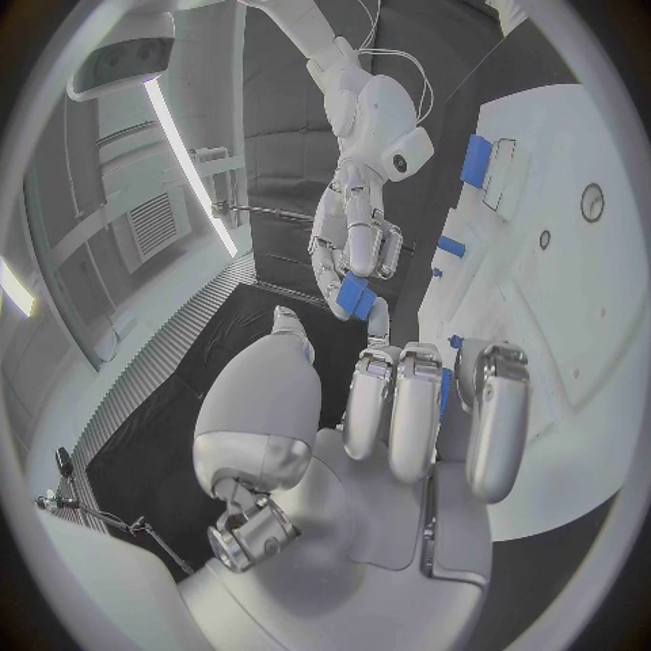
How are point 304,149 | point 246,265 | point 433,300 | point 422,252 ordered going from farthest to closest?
point 246,265 > point 304,149 > point 422,252 > point 433,300

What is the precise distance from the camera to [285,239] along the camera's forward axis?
49.64 inches

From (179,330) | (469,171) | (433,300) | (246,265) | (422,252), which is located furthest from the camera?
(246,265)

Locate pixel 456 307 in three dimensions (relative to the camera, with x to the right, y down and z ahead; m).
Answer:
(0.194, -0.024, 0.236)

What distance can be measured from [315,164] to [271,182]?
0.325 m

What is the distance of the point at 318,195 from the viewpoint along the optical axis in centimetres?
99.2

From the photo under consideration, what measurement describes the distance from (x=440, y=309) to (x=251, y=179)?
52.51 inches

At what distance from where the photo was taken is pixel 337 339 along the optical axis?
1.097 meters

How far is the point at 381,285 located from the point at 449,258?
88.2cm

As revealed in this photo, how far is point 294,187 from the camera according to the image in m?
1.014

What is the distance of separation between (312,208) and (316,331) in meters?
0.622

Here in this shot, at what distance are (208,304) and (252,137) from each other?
42.72 inches

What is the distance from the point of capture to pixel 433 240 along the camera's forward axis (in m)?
0.446

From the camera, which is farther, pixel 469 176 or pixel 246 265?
pixel 246 265

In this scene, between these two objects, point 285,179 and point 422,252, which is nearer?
point 422,252

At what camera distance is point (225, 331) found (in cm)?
115.5

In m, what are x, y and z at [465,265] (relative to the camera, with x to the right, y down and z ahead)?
(0.190, -0.068, 0.205)

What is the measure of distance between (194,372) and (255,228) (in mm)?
949

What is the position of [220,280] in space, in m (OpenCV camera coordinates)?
(-1.008, -0.352, 1.517)

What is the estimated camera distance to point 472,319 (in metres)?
0.187

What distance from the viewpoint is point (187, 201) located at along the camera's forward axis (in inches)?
71.20

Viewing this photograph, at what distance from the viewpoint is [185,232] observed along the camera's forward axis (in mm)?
2002

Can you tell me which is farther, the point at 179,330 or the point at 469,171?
the point at 179,330
